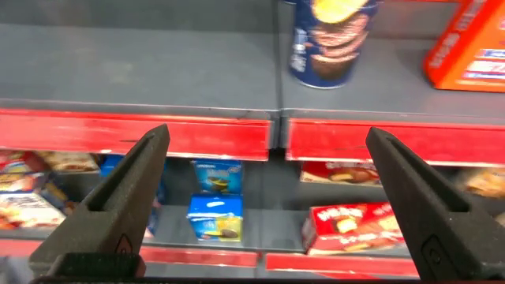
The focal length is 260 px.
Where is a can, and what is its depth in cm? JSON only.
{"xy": [332, 20], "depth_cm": 20.1}
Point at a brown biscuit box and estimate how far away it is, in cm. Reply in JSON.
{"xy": [348, 228], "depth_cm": 45.9}
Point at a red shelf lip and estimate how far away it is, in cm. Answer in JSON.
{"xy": [74, 131], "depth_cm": 23.5}
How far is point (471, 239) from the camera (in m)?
0.07
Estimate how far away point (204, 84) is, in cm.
25.4
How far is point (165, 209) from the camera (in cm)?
56.3
